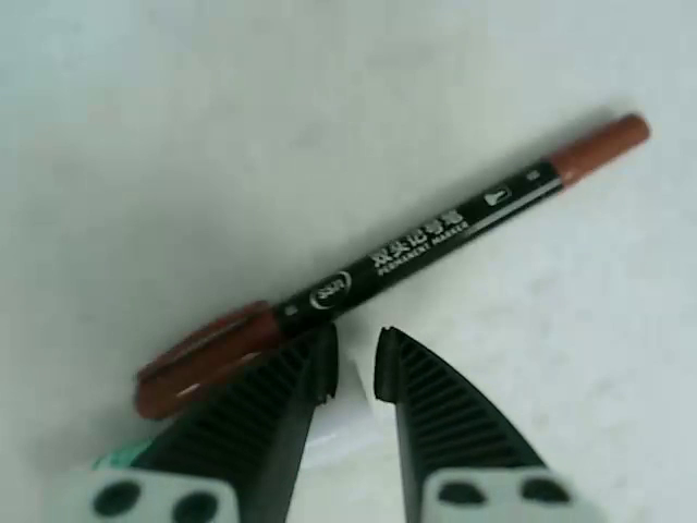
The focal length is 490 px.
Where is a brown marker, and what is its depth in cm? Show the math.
Position in the image: (204, 360)
Edges: (135, 400), (635, 114)
Apparent size = √((635 − 135)² + (400 − 114)²) = 576 px
Physical size ≈ 16.9 cm
Distance = focal length × physical size ÷ apparent size = 490 × 16.9 ÷ 576 = 14.4 cm
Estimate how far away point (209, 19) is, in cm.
12.8
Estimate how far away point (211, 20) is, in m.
0.13
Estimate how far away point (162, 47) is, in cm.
12.9
